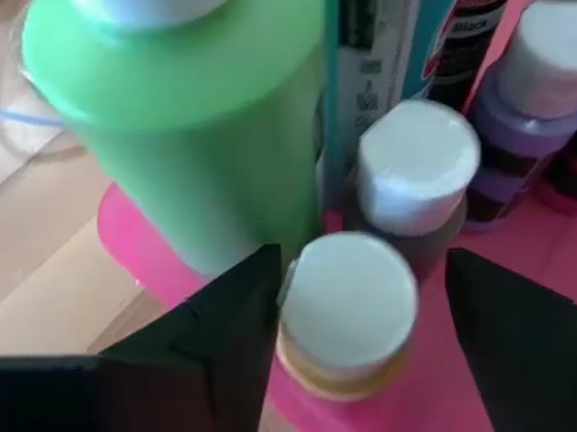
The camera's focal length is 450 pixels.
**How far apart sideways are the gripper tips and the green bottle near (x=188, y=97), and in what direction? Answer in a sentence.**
The horizontal offset in the image from the tool tip to the green bottle near (x=188, y=97) is 0.029 metres left.

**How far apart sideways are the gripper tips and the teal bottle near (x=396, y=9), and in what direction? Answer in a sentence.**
The horizontal offset in the image from the tool tip to the teal bottle near (x=396, y=9) is 0.006 metres right.

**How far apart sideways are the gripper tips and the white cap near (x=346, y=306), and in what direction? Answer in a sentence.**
The horizontal offset in the image from the tool tip to the white cap near (x=346, y=306) is 0.006 metres left.

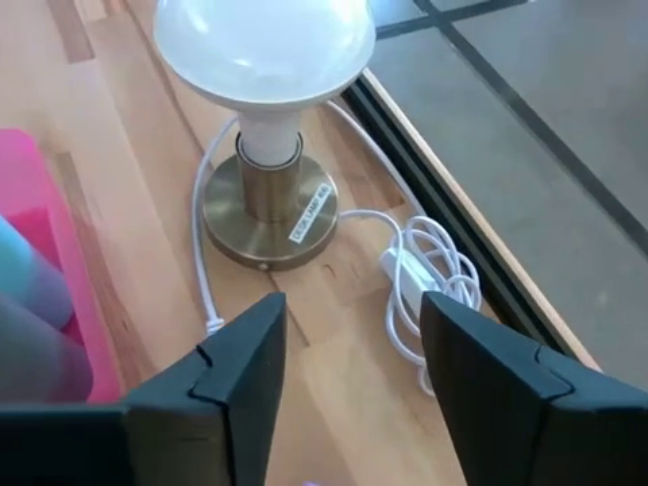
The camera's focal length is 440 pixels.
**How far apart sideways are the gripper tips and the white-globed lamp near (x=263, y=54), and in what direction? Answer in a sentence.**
The horizontal offset in the image from the tool tip to the white-globed lamp near (x=263, y=54) is 0.033 metres left.

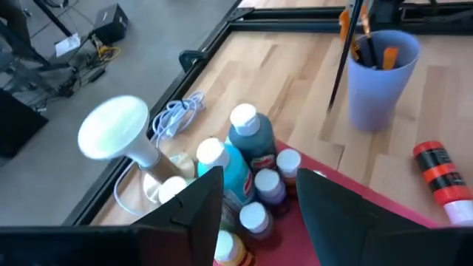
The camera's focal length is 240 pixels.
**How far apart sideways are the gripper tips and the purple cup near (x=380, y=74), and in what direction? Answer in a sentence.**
The horizontal offset in the image from the tool tip to the purple cup near (x=380, y=74) is 0.157 metres right.

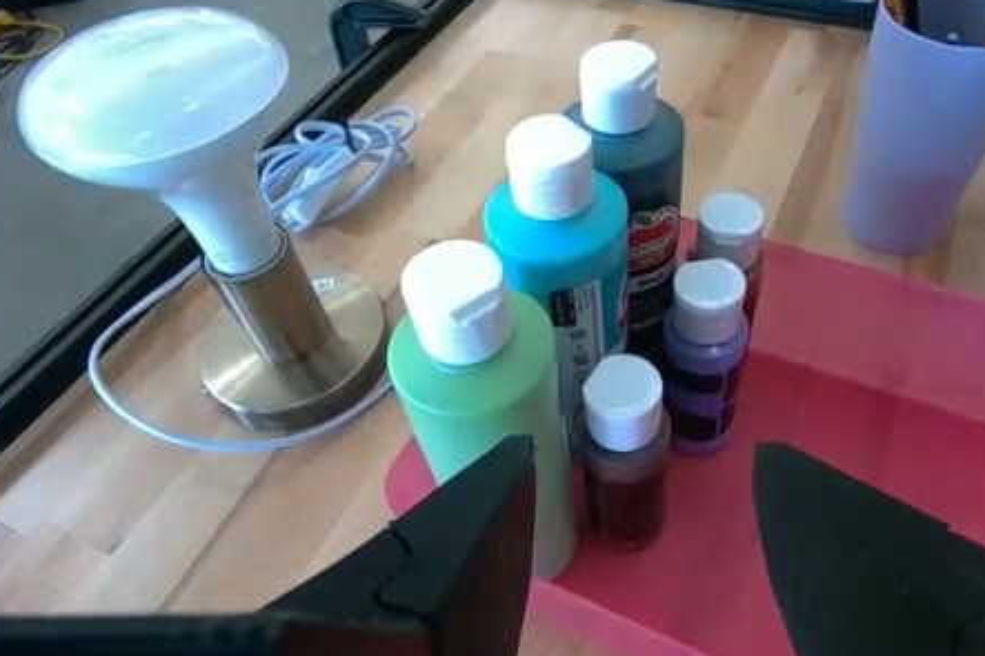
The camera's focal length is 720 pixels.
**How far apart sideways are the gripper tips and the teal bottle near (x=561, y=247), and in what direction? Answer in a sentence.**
The horizontal offset in the image from the tool tip to the teal bottle near (x=561, y=247) is 0.017 metres left.

